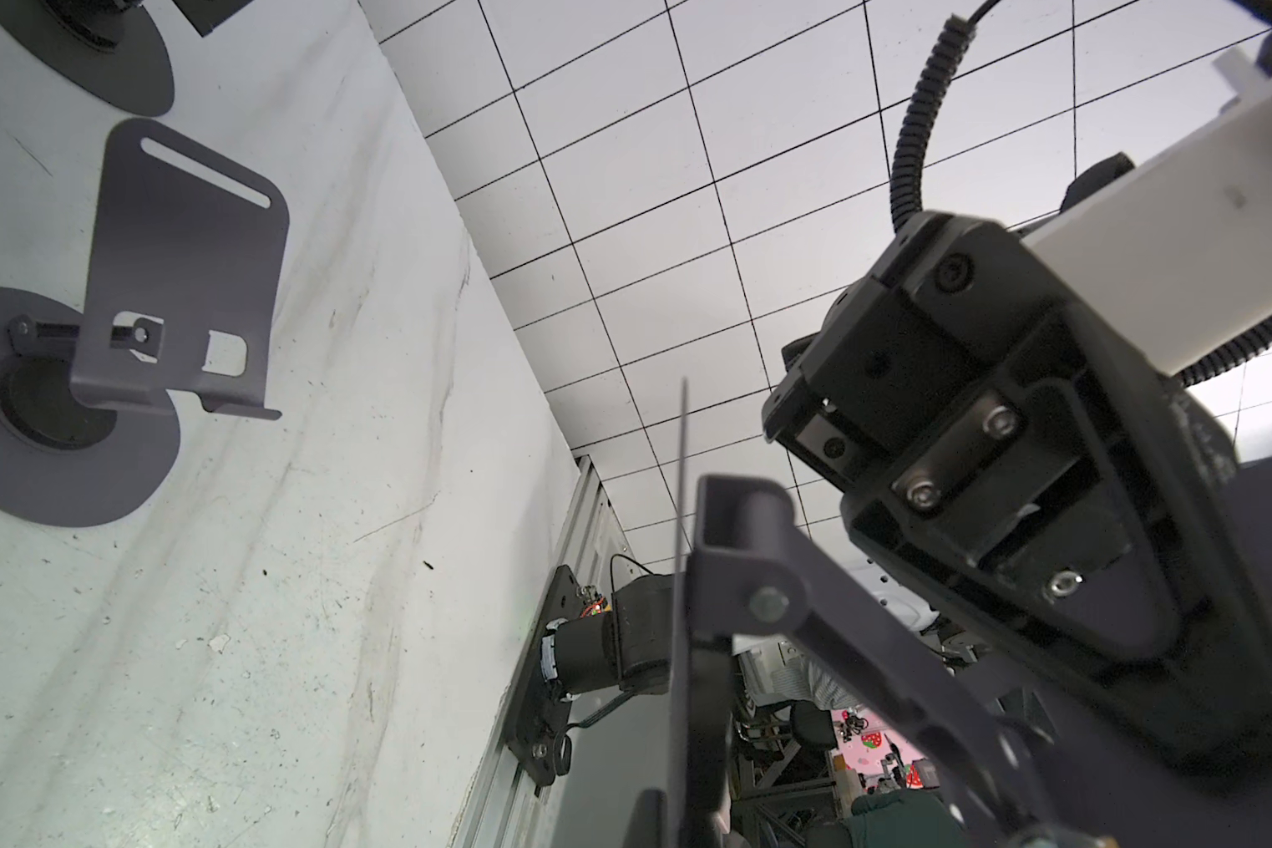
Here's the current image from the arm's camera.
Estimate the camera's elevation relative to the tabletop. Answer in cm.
approximately 25.6 centimeters
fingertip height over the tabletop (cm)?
approximately 21.9 centimeters
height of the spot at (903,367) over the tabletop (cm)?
approximately 28.6 centimeters
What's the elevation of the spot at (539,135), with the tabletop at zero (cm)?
approximately 9.7 centimeters
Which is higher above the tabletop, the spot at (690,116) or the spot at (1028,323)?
the spot at (1028,323)
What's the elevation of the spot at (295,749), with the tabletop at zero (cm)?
approximately 0.0 centimeters
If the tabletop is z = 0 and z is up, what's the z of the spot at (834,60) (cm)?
approximately 38.4 centimeters
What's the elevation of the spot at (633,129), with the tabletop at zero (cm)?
approximately 19.0 centimeters
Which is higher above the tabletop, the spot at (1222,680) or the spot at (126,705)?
the spot at (1222,680)
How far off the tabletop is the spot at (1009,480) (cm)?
approximately 29.6 centimeters
